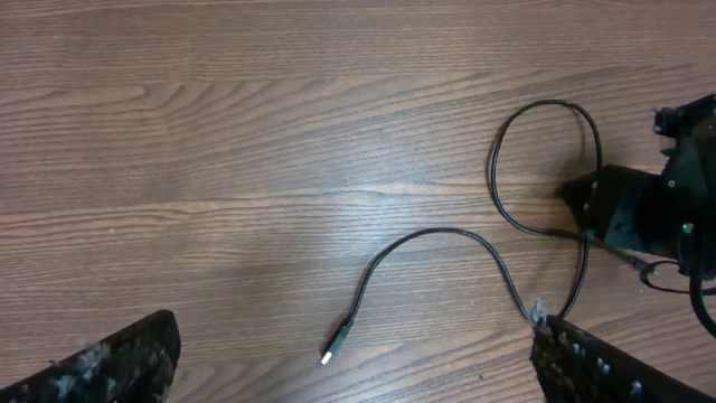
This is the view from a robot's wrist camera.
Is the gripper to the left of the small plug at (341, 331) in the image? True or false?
False.
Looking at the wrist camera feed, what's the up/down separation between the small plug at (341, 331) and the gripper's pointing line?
Down by 0.199 m.
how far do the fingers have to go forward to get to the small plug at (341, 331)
0.194 m.
